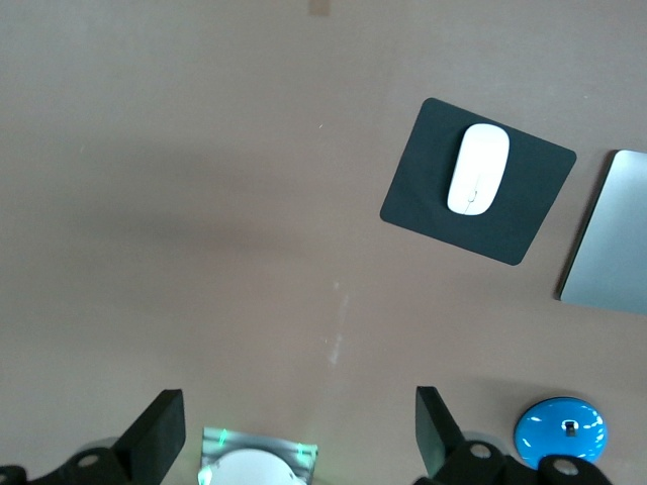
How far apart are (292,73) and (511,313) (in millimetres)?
441

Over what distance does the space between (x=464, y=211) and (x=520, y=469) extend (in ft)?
1.387

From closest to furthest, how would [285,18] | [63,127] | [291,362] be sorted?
1. [285,18]
2. [63,127]
3. [291,362]

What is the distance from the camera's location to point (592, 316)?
0.558m

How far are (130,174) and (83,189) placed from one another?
0.071 m

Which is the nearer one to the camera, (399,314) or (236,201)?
(236,201)

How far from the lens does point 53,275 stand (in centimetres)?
56.2

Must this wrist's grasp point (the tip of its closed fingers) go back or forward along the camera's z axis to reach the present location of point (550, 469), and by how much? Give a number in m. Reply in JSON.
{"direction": "back", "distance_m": 0.070}

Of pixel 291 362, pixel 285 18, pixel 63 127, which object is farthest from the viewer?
pixel 291 362

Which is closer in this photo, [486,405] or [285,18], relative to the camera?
[285,18]

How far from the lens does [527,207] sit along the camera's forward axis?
508 mm

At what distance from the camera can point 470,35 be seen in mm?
443

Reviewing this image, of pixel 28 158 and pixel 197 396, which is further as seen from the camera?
pixel 197 396

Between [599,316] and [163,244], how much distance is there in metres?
0.627

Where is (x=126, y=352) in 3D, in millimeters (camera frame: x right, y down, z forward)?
(-310, 163, 604)

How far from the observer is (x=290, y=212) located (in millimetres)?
520

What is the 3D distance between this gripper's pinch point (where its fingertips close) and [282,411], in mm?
516

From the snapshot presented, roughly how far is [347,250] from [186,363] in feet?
1.021

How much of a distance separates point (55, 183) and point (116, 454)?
0.525 metres

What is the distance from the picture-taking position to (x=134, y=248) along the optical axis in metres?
0.544

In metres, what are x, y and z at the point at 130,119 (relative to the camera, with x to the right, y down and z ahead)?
(-0.244, -0.159, 0.486)

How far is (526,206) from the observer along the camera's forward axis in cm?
50.8

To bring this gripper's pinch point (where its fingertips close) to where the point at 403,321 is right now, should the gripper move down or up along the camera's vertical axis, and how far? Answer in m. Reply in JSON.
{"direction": "down", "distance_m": 0.047}

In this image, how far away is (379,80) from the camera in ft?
1.517

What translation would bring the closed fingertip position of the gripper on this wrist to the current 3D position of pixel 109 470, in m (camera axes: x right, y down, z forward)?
(-0.045, -0.005, -0.066)

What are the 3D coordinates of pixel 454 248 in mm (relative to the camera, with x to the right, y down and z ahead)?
(173, 2, 530)

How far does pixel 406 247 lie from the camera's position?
532mm
